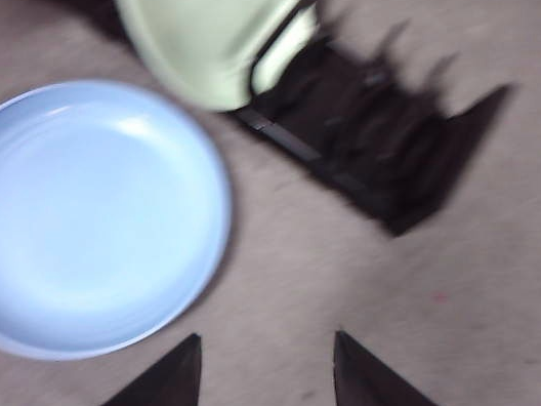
<question>Where do I need to move, side to side and up and down, to be pointing at the green plate located at column 207, row 39?
a. right by 45 mm, down by 85 mm
b. left by 45 mm, up by 85 mm
c. left by 45 mm, down by 85 mm
d. right by 45 mm, up by 85 mm</question>
<answer>b</answer>
<question>Where do I need to move, side to side and up and down, to be pointing at the rack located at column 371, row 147?
a. left by 88 mm, up by 2 mm
b. right by 88 mm, up by 2 mm</question>
<answer>b</answer>
<question>How far are you from the blue plate located at column 78, row 213? Measure from the fingertips.
a. 109 mm
b. 171 mm
c. 269 mm
d. 423 mm</question>
<answer>c</answer>
<question>What's the remaining forward stroke to the rack?
a. 169 mm
b. 286 mm</question>
<answer>b</answer>
<question>How far forward must the end effector still travel before its fingertips draw level with the green plate located at column 207, row 39?
a. 485 mm
b. 161 mm
c. 279 mm
d. 842 mm</question>
<answer>c</answer>
